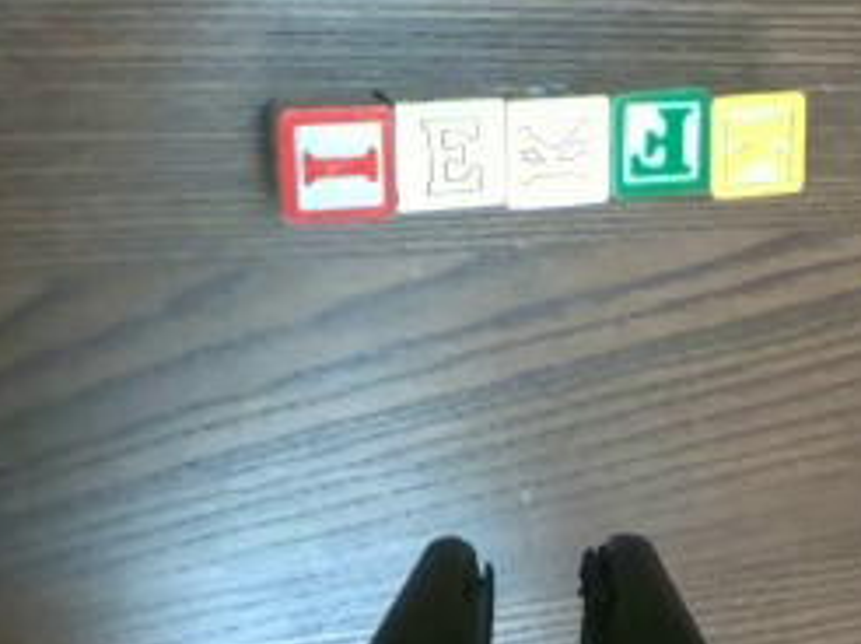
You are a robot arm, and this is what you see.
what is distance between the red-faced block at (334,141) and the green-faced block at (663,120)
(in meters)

0.091 meters

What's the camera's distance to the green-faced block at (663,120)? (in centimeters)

31.9 centimeters

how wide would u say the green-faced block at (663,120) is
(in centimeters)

2.8 centimeters

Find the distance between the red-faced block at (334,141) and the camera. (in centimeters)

29.5 centimeters

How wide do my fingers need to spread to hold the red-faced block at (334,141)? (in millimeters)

28 millimeters

